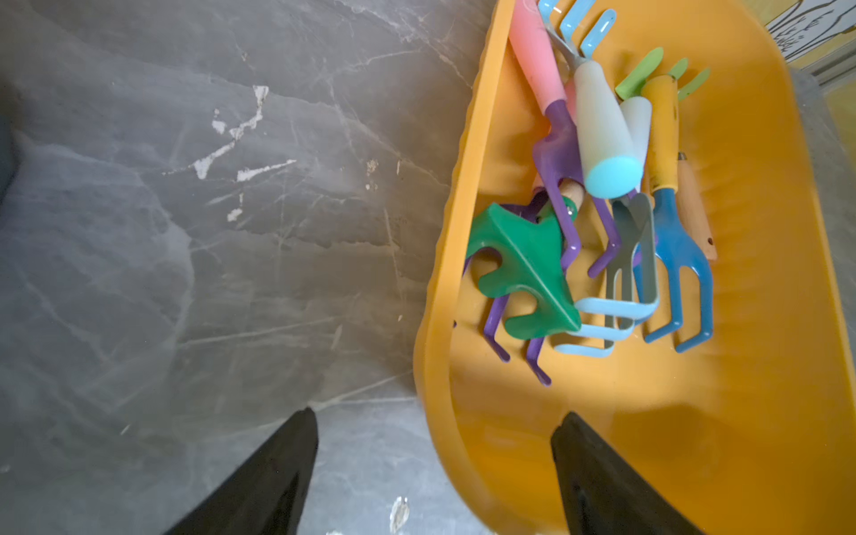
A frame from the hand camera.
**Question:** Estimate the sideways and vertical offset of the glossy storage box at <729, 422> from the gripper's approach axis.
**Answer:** Right 7.9 inches, down 3.7 inches

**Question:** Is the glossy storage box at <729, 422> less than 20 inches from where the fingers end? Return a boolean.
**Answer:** True

